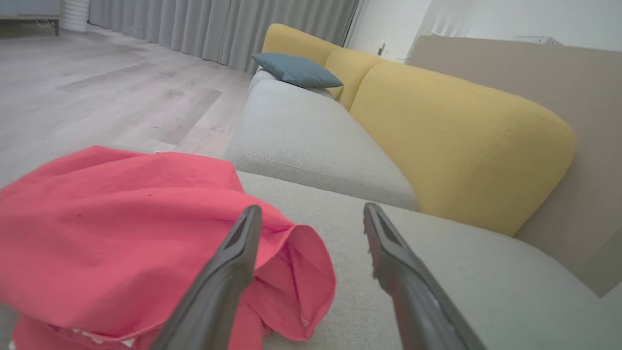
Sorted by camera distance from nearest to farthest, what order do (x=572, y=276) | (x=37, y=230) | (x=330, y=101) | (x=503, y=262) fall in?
(x=37, y=230), (x=503, y=262), (x=572, y=276), (x=330, y=101)

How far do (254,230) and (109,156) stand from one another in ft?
0.841

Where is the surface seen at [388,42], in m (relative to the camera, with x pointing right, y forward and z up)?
(0.638, 2.186, 1.090)

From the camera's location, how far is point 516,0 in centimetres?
137.2

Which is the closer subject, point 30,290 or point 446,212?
point 30,290

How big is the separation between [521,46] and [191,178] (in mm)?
1280

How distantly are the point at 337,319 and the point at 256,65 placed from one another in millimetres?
3725

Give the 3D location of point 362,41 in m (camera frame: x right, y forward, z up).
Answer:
(0.547, 2.810, 1.403)

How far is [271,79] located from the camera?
1559mm

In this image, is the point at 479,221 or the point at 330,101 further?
the point at 330,101

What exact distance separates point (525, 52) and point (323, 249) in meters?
1.202

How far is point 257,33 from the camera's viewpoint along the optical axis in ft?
11.098

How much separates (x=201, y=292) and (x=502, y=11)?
2003mm

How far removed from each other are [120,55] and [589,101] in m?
3.035

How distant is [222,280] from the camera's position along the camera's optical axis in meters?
0.070

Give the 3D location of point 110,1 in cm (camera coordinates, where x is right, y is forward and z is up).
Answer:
(-235.4, 303.3, 204.3)

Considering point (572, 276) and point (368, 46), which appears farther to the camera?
point (368, 46)

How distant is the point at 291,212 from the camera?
1.292ft

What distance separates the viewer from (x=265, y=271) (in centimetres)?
22.6

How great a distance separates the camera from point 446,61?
4.632ft

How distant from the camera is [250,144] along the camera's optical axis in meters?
0.682

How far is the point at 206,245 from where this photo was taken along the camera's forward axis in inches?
8.10

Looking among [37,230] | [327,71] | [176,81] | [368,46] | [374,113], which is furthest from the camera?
[368,46]
